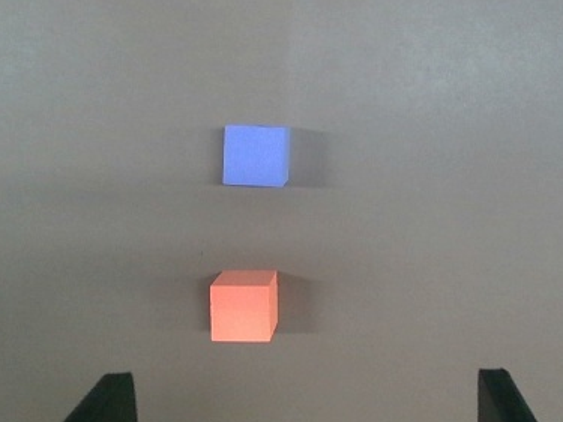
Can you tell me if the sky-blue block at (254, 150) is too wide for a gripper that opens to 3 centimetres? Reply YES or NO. YES
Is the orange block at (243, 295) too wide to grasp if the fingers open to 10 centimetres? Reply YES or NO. NO
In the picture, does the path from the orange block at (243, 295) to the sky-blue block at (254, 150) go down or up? Up
